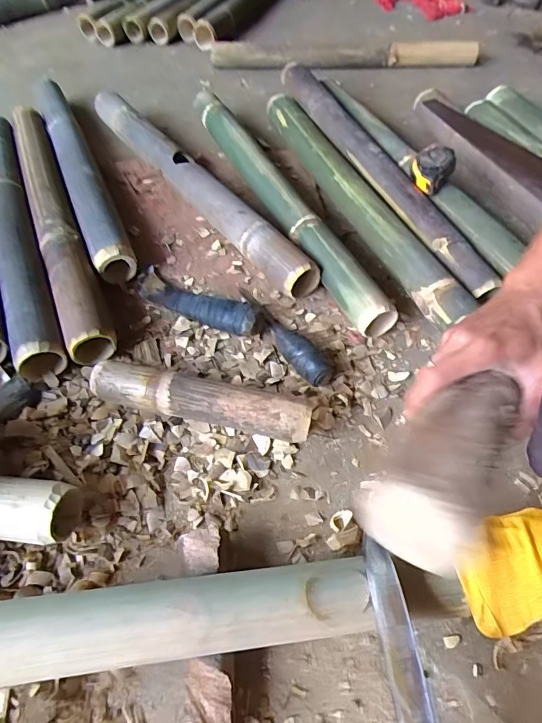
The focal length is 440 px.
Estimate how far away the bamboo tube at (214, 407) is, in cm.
50.3
